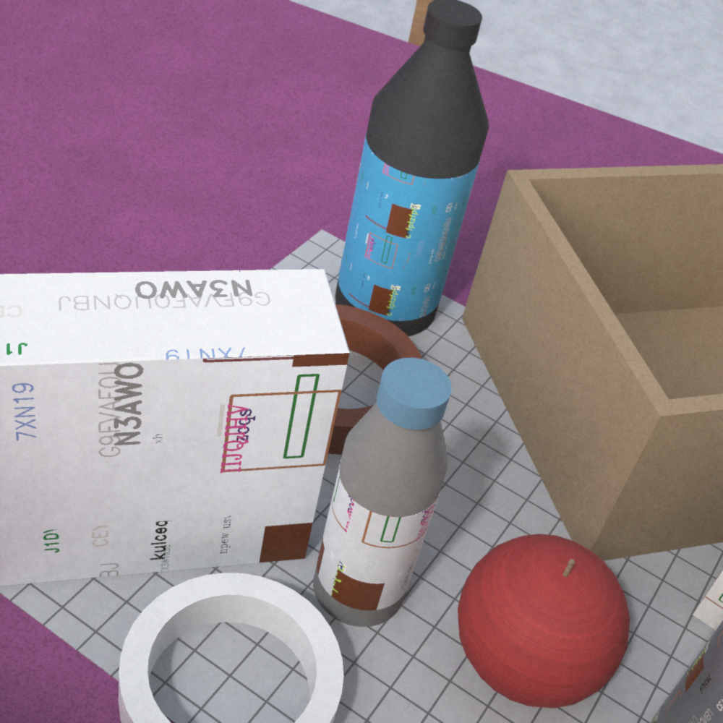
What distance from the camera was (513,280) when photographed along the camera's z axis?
647 mm

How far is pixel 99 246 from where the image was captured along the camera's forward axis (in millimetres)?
718

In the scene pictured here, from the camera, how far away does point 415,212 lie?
2.070 feet

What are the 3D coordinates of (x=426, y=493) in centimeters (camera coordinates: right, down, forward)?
(2.9, 5.8, 47.5)

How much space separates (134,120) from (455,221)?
1.021 ft

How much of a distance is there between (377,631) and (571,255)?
0.744ft

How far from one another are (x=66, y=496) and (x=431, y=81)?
0.962 feet

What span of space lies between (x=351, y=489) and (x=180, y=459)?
78mm

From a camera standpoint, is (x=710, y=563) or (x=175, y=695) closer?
(x=175, y=695)

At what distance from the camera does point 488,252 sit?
678mm

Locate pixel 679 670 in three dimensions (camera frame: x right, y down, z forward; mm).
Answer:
(163, 159, 554)

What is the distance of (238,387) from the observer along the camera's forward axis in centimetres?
46.2

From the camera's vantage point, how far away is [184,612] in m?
0.508

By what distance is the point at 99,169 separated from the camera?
2.557ft

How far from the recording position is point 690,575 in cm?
60.0

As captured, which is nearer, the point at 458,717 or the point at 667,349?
the point at 458,717

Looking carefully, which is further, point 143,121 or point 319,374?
point 143,121

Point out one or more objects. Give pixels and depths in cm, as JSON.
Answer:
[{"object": "bottle", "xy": [416, 175], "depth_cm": 61.4}]
